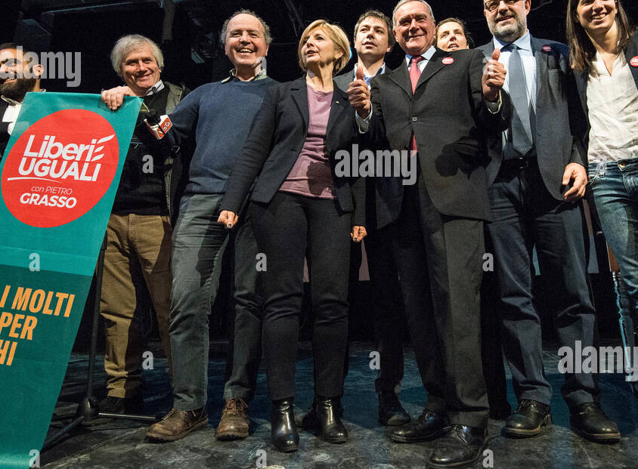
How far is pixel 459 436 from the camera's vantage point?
5.35 feet

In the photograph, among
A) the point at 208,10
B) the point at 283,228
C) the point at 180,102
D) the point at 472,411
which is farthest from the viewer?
the point at 208,10

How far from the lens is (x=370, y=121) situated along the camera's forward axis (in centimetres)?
192

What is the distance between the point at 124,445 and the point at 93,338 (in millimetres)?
533

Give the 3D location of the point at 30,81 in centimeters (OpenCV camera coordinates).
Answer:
(-167, -91, 298)

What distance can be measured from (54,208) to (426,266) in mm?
1571

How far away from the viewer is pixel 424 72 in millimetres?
1932

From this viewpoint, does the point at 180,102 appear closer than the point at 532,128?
No

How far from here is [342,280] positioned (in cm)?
197

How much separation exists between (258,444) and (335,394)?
1.11 ft

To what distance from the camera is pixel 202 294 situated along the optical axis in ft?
7.30

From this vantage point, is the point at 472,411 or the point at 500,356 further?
the point at 500,356

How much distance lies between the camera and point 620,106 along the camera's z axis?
1.77m

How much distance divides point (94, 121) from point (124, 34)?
4.35 meters

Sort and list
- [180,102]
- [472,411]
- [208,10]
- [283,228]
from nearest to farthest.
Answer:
[472,411] → [283,228] → [180,102] → [208,10]

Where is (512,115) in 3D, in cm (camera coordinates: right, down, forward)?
(85, -52, 200)

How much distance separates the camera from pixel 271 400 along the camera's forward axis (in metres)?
1.93

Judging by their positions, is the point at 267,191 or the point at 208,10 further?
the point at 208,10

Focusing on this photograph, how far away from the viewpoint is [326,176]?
2.03 m

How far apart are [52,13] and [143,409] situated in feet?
22.4

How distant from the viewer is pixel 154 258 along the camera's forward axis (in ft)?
8.39

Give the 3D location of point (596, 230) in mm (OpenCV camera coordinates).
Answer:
(2861, -34, 4660)

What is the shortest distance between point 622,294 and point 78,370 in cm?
385
